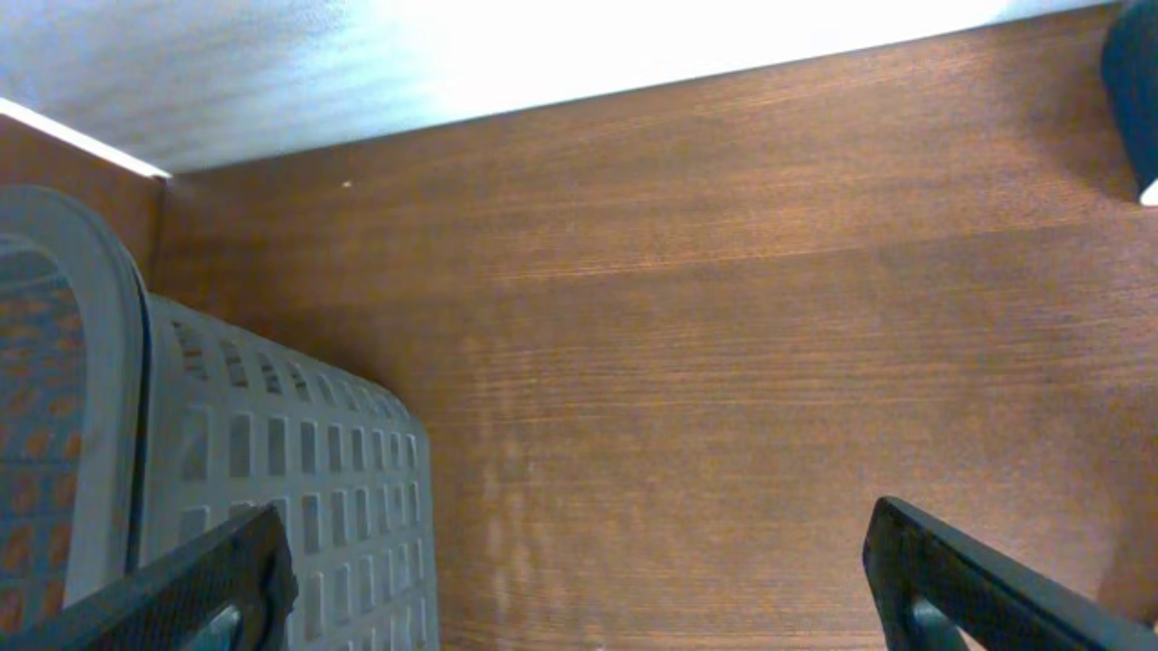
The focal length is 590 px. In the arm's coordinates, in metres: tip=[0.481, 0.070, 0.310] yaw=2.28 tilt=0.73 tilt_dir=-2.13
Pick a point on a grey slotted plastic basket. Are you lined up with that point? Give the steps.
Grey slotted plastic basket: at (279, 433)
Where the gripper would land if it went straight down: (700, 484)
Gap right in the picture ~ -0.189 m
Gap up in the picture ~ 0.025 m
Picture right, in the arm's axes = (cos(yaw), sin(yaw)) = (cos(2.28), sin(2.28)) = (-0.651, 0.759)
Picture up, in the arm's axes = (-sin(yaw), cos(yaw)) = (-0.759, -0.651)
Move = gap right * picture right + gap up * picture up = -0.189 * (-0.651, 0.759) + 0.025 * (-0.759, -0.651) = (0.104, -0.160) m
Target = tip + move = (0.481, 0.070) + (0.104, -0.160) = (0.585, -0.090) m
Distance to move = sqrt(0.104**2 + (-0.160)**2) = 0.191 m
Lined up (within 0.02 m)? 0.191 >= 0.02, so no
